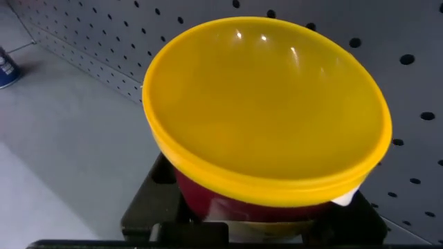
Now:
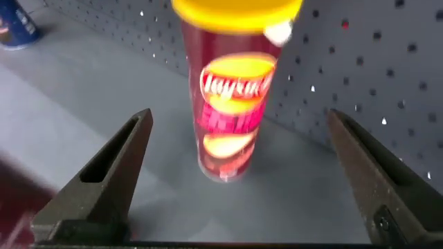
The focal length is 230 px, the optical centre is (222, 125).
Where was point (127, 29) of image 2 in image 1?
[111, 72]
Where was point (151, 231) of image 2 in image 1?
out of view
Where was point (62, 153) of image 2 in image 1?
[11, 229]
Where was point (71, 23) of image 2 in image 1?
[56, 62]
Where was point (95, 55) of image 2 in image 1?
[76, 99]
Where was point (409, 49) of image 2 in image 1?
out of view
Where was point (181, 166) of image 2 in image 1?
out of view
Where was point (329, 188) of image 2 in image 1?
out of view
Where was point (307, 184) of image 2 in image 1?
out of view
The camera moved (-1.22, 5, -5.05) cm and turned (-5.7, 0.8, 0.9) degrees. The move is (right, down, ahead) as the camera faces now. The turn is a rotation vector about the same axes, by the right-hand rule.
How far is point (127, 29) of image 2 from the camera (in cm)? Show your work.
Match in image 1: (111, 72)
Lens distortion: small
With the camera's turn undone = (111, 72) rotated by (5.7, -0.8, -0.9) degrees = (103, 49)
Shift in x = 103 − 127 = -24 px
Pixels from centre = 103 − 222 = -119 px
Depth = (focal length × move right − pixels from centre × move ahead) / shift = (230 × (-1.22) − (-119) × (-5.05)) / (-24) = (-280.6 − 600.95) / (-24) = -881.55 / (-24) = 36.7 cm
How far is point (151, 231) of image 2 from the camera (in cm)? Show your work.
Match in image 1: out of view, so can't triangulate
Depth ≈ 24.0 cm
